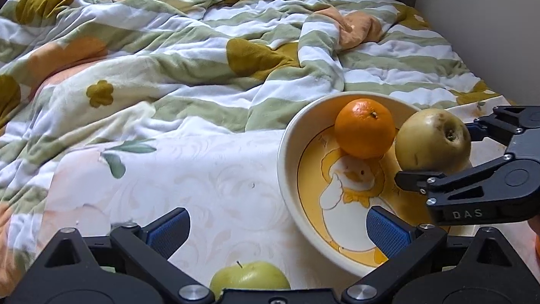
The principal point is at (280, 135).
**Question:** Taking the camera as the origin, where is the green apple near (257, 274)? Express it as x, y, z in cm along x forward, y left, z up.
**Answer:** (15.8, 1.2, -7.7)

